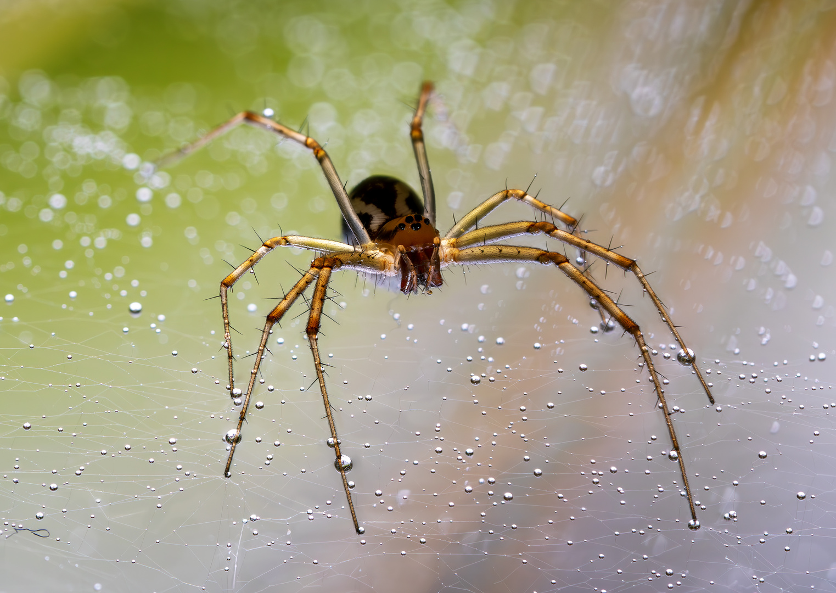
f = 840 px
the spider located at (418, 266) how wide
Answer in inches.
0.6

